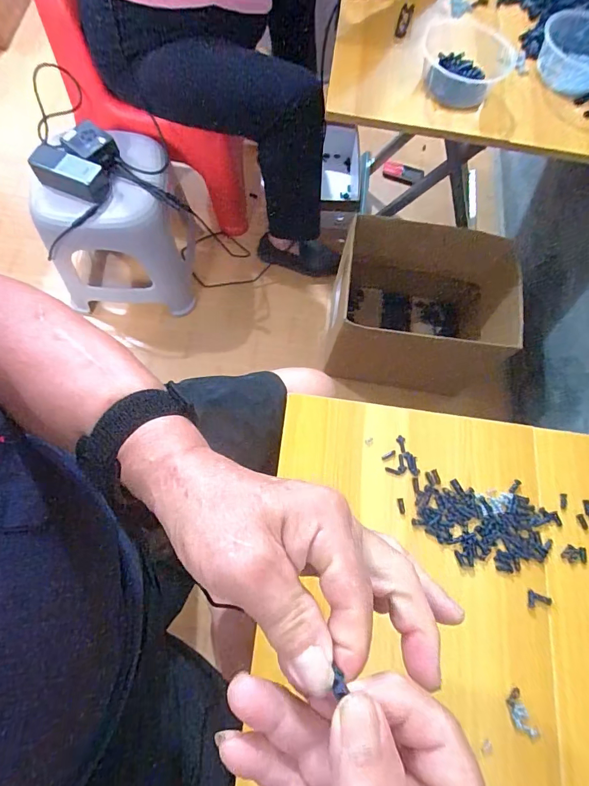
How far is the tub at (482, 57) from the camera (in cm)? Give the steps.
Edges: (423, 63), (515, 63)
Actual size ≈ 15.8 cm
Size in the image = 515 - 423 = 92 px
Focal length ≈ 410 px
Distance = focal length · actual size / size in the image = 410 · 15.8 / 92 = 70.4 cm
